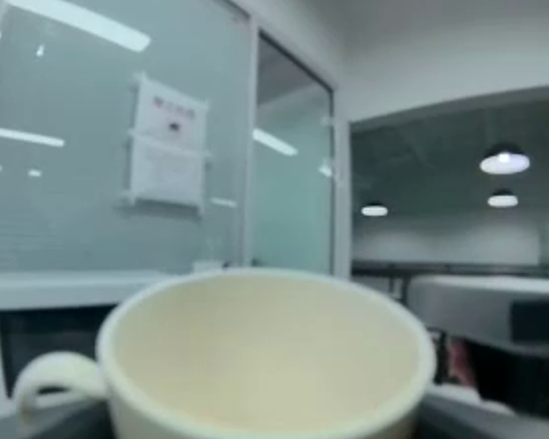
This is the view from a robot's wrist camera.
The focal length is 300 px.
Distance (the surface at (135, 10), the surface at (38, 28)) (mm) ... 390
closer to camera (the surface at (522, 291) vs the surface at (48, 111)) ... surface at (522, 291)
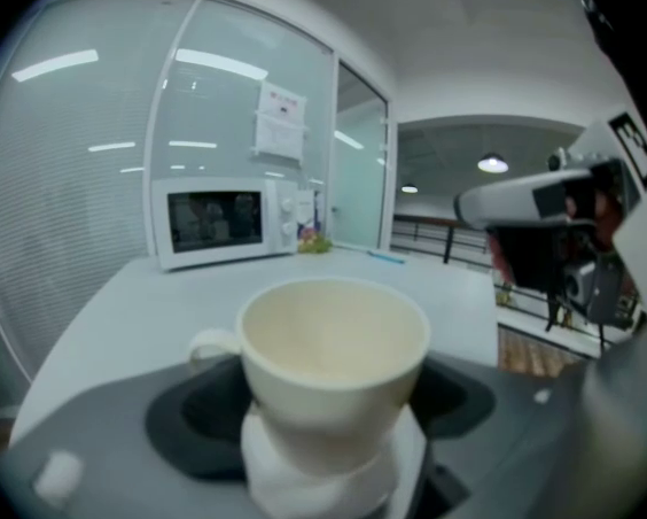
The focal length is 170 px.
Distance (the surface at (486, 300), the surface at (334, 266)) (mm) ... 390
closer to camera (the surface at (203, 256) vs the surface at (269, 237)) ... surface at (203, 256)
